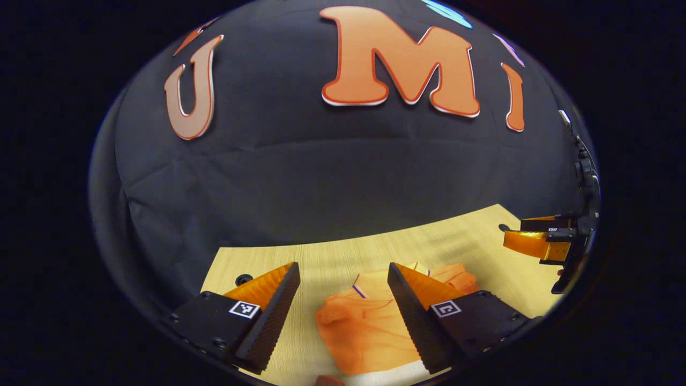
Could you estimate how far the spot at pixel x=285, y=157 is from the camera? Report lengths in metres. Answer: Looks like 0.320 metres.
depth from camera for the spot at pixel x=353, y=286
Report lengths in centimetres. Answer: Roughly 32.6 centimetres from the viewpoint.
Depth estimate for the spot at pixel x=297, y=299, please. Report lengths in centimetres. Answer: It's about 30.0 centimetres away.
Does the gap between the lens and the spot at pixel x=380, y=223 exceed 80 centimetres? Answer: No.
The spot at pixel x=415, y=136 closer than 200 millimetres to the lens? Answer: No.
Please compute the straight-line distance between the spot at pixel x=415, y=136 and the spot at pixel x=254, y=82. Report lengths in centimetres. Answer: Approximately 35.1 centimetres.
